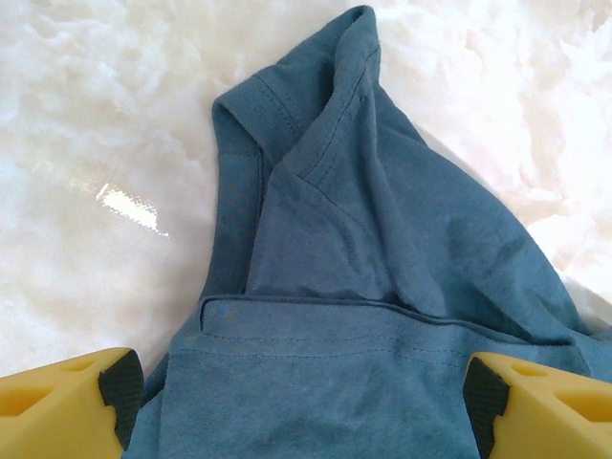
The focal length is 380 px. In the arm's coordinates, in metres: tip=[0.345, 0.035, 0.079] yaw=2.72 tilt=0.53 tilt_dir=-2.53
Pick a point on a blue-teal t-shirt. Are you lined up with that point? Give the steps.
Blue-teal t-shirt: at (344, 287)
Going straight down, the gripper lands at: (264, 323)
Gap right in the image ≈ 0.034 m
Gap up in the image ≈ 0.011 m
Image right, in the arm's axes = (cos(yaw), sin(yaw)) = (cos(2.72), sin(2.72)) = (-0.912, 0.409)
Image up, in the arm's axes = (-sin(yaw), cos(yaw)) = (-0.409, -0.912)
Move = gap right × image right + gap up × image up = 0.034 × (-0.912, 0.409) + 0.011 × (-0.409, -0.912) = (-0.036, 0.004) m
New position = tip + move = (0.345, 0.035) + (-0.036, 0.004) = (0.309, 0.039) m
Length of the move = √((-0.036)² + 0.004²) = 0.036 m
Lined up (within 0.02 m)? 0.036 ≥ 0.02, so no
